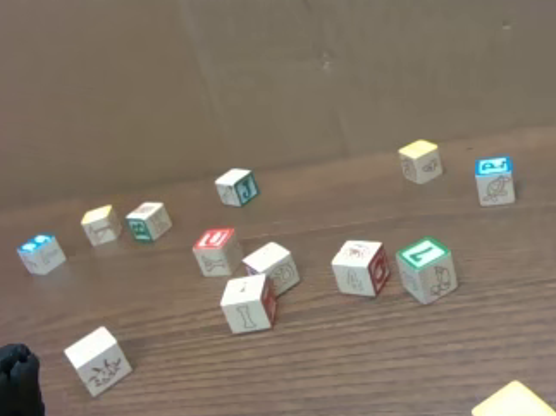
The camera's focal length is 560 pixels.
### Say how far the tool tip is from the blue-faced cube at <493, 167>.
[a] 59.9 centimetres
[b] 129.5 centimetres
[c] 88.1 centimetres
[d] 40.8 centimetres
d

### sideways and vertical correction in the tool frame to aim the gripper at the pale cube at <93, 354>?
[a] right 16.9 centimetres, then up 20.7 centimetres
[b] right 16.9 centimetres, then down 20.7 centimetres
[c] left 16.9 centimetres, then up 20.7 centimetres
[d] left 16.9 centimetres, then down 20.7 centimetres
d

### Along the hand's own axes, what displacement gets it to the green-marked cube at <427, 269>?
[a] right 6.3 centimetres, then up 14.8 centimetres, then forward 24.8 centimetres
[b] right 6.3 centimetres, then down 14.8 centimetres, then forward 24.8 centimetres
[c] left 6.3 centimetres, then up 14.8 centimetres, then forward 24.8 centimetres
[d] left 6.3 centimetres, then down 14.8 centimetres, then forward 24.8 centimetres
b

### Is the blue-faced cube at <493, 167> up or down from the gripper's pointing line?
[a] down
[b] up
a

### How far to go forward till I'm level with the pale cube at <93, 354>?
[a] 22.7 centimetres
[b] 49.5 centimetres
a

